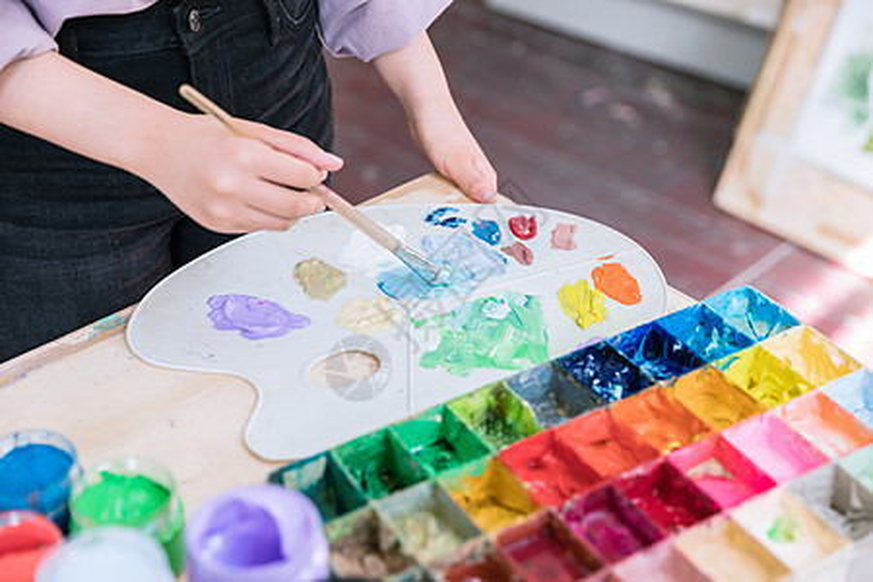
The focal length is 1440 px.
Checking the paint bottle near [130, 503] against the paintbrush near [332, 200], the one with less depth is the paint bottle.
Measured end to end, the white artist palette near [396, 350] is approximately 0.34 m.
The overall length of the paintbrush near [332, 200] works out to 0.22 m.
